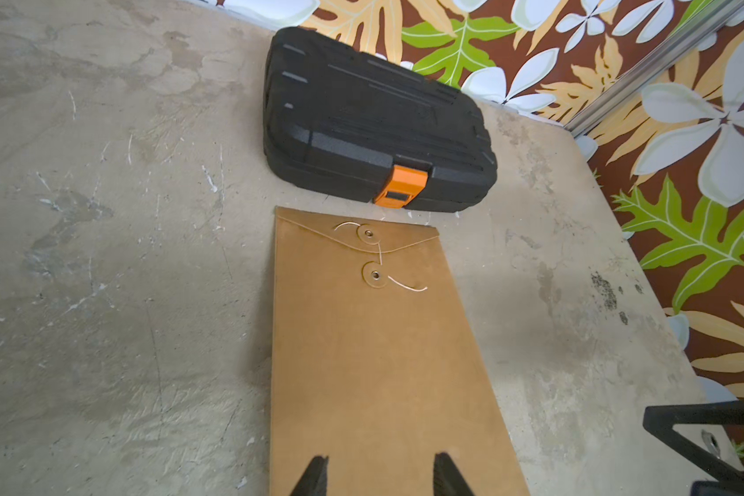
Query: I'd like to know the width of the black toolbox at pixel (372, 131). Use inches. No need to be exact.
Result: 6 in or so.
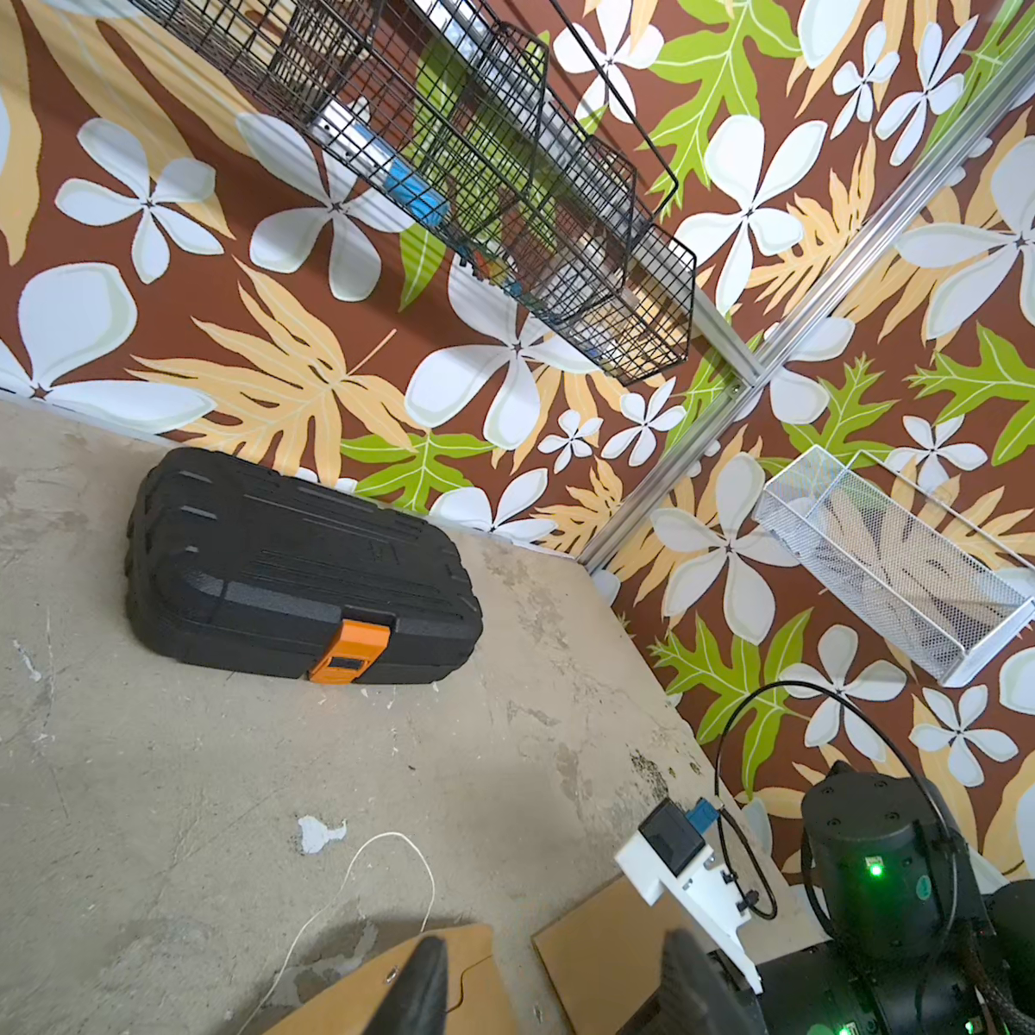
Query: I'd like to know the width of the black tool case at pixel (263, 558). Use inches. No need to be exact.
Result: 5 in or so.
